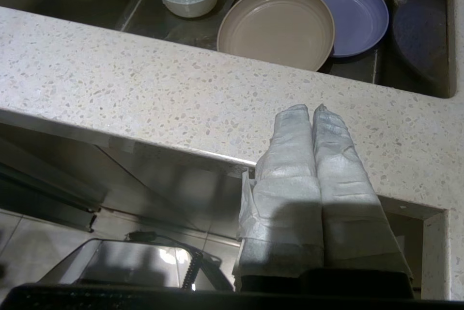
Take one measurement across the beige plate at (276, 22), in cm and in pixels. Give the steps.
Real size ≈ 18.4 cm
Endpoints: (227, 12), (334, 35)
Size in pixels = √((334 − 227)² + (35 − 12)²) = 109 px
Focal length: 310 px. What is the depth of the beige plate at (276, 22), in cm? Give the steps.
Distance from the camera = focal length × real size ÷ size in pixels = 310 × 18.4 ÷ 109 = 52.3 cm
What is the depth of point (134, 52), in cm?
27.1
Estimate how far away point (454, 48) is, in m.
0.287
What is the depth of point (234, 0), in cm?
58.4
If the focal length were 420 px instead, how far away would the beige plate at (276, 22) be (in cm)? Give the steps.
Distance from the camera = focal length × real size ÷ size in pixels = 420 × 18.4 ÷ 109 = 70.9 cm
